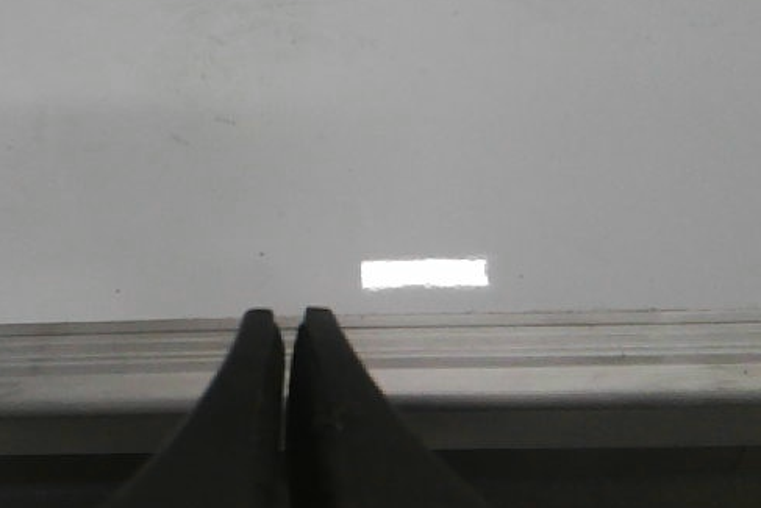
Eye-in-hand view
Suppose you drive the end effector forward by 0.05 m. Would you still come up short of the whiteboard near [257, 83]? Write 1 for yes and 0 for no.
1
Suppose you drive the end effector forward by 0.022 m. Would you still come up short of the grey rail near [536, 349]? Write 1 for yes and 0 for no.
1
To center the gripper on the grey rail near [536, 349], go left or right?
Right.
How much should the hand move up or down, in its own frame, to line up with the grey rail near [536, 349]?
0.035 m down.
